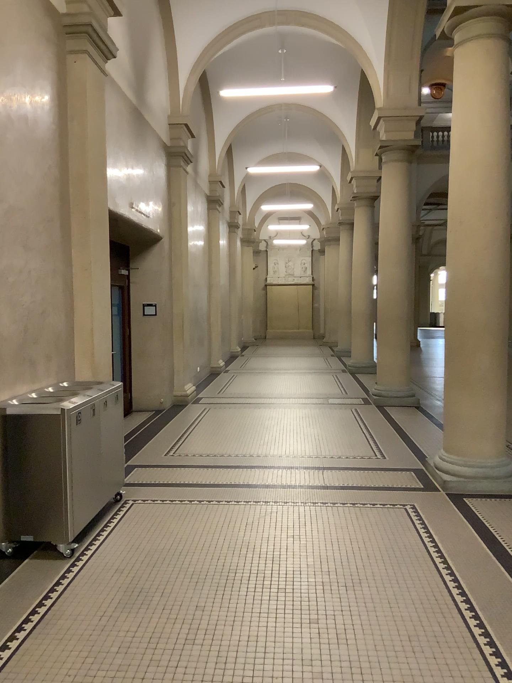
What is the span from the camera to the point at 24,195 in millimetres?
4199

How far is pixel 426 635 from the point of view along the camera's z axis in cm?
280

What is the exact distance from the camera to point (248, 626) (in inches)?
114

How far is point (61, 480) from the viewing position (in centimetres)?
366

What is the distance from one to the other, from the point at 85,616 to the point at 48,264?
2.75 metres

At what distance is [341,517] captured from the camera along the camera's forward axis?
4.30 meters

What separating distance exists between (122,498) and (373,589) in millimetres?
2300

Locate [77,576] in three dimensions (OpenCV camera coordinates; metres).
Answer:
(-1.07, 1.46, 3.43)

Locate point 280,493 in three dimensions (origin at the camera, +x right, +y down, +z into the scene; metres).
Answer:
(0.21, 1.36, 4.83)

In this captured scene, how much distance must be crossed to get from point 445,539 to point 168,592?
1931 mm

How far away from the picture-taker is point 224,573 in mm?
3443

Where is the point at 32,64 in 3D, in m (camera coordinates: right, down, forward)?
(-1.66, -2.01, 4.22)

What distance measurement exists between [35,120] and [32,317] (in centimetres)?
149

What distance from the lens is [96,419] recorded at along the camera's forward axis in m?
4.11

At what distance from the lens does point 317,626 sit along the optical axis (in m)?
2.88

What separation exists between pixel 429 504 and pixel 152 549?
7.31 feet

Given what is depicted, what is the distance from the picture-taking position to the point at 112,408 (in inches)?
170
